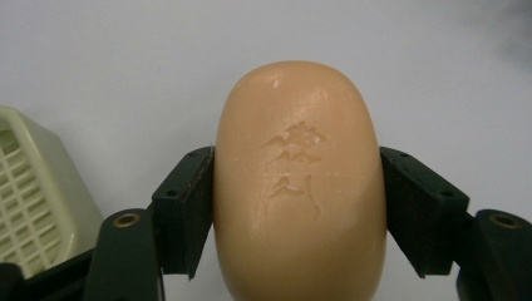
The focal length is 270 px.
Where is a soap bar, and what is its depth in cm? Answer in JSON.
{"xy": [297, 197], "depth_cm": 7.6}
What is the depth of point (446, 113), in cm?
19.6
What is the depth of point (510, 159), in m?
0.179
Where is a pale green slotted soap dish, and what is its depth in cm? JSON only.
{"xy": [59, 237], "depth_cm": 13.0}
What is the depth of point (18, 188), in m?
0.157
